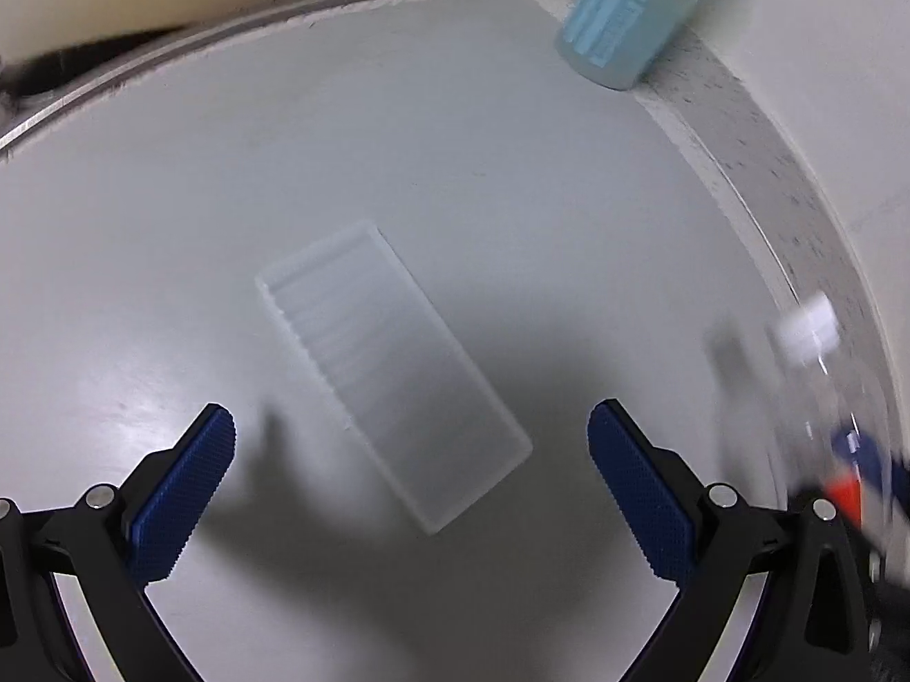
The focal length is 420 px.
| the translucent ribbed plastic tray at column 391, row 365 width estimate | 50 mm |
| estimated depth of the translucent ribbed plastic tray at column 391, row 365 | 149 mm |
